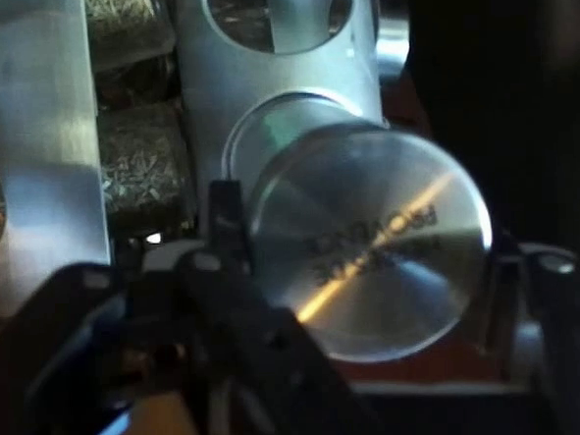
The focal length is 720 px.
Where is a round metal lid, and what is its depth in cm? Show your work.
Position in the image: (368, 213)
Endpoints: (279, 155), (458, 317)
Size in the image = √((458 - 279)² + (317 - 155)²) = 241 px
Real size ≈ 4.6 cm
Depth = focal length × real size / size in the image = 720 × 4.6 / 241 = 13.7 cm
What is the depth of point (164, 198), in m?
0.19
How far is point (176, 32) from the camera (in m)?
0.20
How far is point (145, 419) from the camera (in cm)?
56.0
